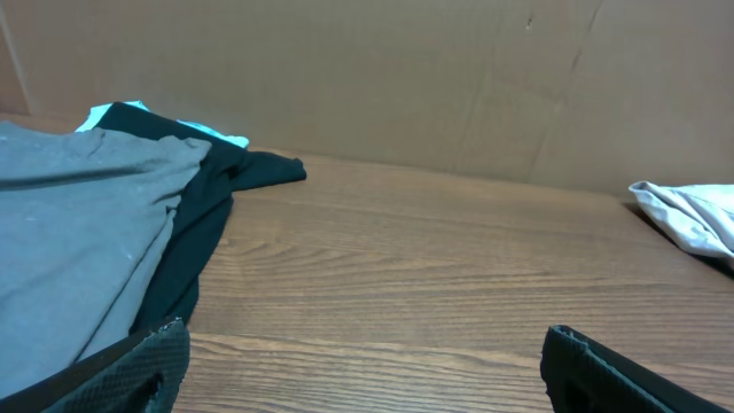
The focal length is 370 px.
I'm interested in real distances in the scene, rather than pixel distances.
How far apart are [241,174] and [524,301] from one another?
37.3cm

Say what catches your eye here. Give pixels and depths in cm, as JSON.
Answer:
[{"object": "brown cardboard wall", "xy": [401, 82], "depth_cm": 56.6}]

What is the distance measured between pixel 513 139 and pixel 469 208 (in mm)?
178

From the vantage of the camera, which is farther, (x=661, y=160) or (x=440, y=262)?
(x=661, y=160)

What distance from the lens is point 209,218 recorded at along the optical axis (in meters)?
0.384

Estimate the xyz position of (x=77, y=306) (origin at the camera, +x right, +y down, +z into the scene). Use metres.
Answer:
(-0.183, 0.062, 0.231)

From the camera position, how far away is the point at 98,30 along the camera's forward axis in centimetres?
49.7

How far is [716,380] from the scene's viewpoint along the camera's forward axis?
0.336 metres

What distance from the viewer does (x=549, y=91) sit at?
0.594 m

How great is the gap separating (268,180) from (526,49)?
1.398 feet

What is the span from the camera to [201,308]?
0.305m

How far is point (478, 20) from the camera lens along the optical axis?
52.9cm

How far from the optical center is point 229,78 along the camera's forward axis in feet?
1.782

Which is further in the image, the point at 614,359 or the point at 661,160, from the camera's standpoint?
the point at 661,160

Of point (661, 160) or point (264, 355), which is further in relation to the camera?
point (661, 160)

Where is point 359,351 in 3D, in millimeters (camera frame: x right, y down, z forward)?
(-8, 115, 296)

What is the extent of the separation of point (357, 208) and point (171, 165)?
22.5 cm

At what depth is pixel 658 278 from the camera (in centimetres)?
46.9
